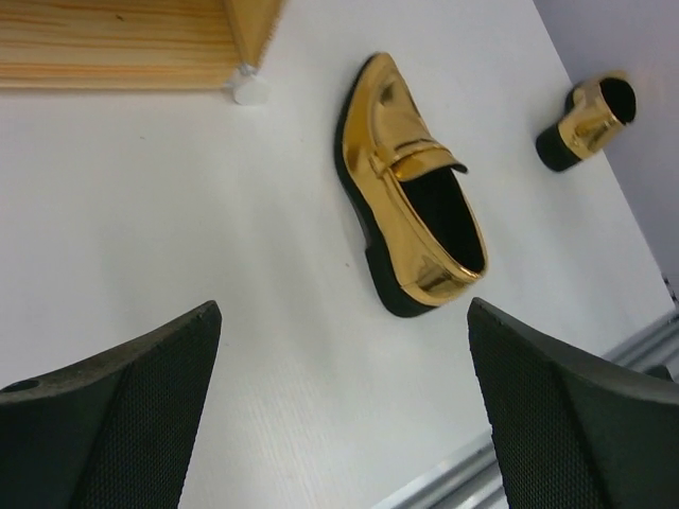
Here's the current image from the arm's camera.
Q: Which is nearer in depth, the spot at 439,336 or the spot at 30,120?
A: Pretty sure it's the spot at 30,120.
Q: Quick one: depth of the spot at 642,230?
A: About 0.737 m.
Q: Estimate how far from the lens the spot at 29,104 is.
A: Maybe 0.321 m.
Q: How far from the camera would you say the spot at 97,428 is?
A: That's 0.077 m.
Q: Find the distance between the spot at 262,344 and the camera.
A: Looks like 0.350 m.
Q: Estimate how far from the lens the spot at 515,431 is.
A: Its depth is about 0.109 m.
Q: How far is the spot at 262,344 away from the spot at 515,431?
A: It comes to 0.268 m.
